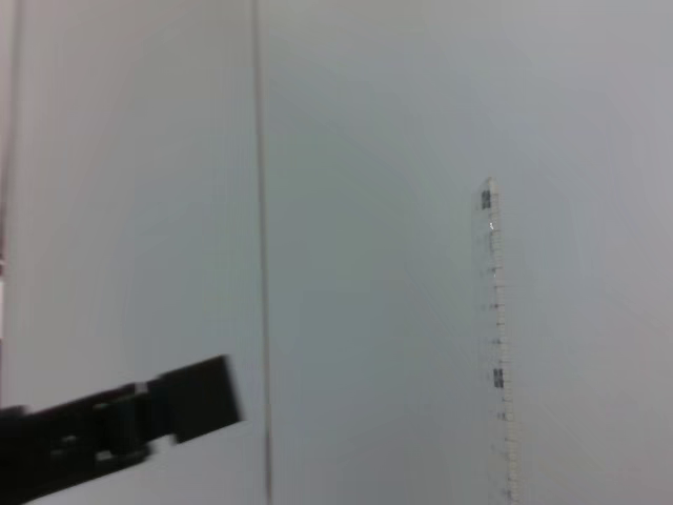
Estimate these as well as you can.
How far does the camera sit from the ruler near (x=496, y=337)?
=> 42.2 cm
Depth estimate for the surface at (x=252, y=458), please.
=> 52.6 cm
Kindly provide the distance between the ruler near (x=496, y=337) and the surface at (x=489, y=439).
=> 6.6 cm
